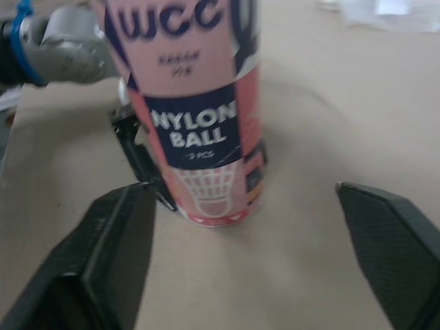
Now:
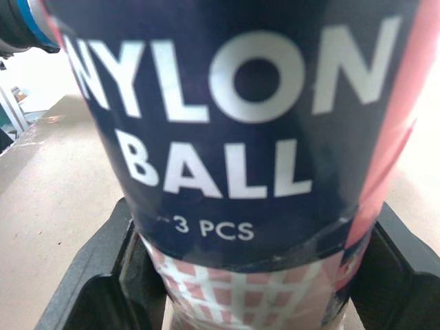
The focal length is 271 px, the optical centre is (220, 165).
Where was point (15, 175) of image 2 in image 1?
[46, 161]
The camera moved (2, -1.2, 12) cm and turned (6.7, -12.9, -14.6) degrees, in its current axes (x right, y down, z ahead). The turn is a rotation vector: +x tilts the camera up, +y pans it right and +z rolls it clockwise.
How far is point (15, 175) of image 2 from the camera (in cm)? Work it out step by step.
Same point in image 1: (46, 161)
Lens distortion: small
Without the rotation = (46, 161) rotated by (-6.7, 12.9, 14.6) degrees = (124, 159)
Shift in x = 124 - 15 = 109 px
Pixels from centre = 124 - 220 = -96 px
Depth = (focal length * move right - pixels from centre * move ahead) / shift = (271 * 2 - (-96) * 12) / 109 = (542 - (-1152)) / 109 = 1694 / 109 = 15.5 cm
